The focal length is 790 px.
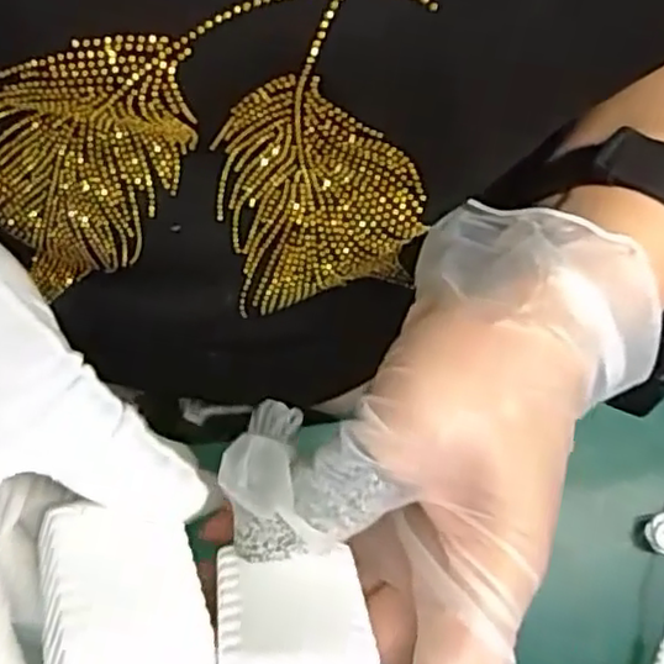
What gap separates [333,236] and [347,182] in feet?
0.072

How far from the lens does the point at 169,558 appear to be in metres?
0.219

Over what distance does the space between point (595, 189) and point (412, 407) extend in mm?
108

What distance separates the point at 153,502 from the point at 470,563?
8.5 centimetres

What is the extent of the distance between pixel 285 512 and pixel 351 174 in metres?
0.095

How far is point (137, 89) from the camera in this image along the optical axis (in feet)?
0.624

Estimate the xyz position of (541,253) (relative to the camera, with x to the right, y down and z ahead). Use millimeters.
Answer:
(59, -23, 237)

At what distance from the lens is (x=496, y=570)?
0.682ft

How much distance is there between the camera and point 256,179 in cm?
23.9

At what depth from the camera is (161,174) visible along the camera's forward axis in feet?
0.793

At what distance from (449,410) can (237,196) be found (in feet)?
0.309

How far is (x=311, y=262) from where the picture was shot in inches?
10.00

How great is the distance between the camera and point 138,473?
8.44 inches

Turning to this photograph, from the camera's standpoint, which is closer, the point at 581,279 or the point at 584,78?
the point at 584,78

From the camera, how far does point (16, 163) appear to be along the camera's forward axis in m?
0.248

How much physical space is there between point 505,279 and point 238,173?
8.4cm

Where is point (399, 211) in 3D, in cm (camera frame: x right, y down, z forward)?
(1.9, -3.5, 23.1)

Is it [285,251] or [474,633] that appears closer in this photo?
[474,633]

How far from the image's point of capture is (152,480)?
0.710 ft

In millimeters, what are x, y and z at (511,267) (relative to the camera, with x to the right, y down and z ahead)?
(50, -19, 235)
